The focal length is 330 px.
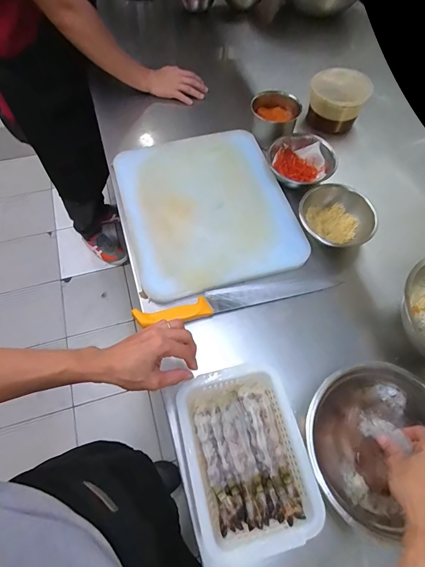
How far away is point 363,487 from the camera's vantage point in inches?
18.57

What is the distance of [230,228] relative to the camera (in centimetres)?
68.3

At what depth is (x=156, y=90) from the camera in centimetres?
89.1

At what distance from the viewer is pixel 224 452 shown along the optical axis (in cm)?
49.3

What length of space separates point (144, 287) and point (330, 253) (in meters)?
0.381

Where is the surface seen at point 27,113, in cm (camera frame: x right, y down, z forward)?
(-62.0, -57.1, 110.0)

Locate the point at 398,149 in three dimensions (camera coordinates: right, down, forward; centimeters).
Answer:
(49.5, -35.7, 87.4)

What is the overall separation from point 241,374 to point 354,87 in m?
0.784

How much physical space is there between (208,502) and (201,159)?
0.673 meters

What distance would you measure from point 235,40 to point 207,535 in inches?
57.46

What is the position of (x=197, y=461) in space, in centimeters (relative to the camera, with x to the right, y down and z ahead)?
(-2.2, 25.2, 46.2)

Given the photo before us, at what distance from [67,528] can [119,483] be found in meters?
0.246

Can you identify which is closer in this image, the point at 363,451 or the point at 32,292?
the point at 363,451

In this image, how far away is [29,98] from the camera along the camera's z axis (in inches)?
40.78

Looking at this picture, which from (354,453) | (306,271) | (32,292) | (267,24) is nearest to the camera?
(354,453)

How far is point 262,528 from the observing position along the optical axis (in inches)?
17.43

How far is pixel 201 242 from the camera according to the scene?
679mm

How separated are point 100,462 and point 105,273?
1.132 m

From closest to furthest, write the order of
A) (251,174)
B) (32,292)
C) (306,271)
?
(306,271) → (251,174) → (32,292)

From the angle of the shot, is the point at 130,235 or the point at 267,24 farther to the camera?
the point at 267,24

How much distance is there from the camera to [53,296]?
5.166 ft

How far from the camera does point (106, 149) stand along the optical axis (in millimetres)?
833
